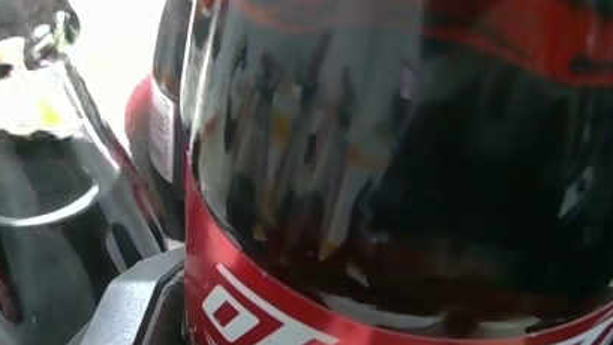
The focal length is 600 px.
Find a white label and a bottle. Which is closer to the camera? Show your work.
White label: at (164, 110), depth ≈ 17.2 cm
Bottle: at (35, 200), depth ≈ 10.8 cm
Compare the depths: 10.8 < 17.2
Answer: bottle
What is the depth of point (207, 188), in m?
0.061
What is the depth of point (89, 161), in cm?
11.4
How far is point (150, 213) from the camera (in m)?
0.139
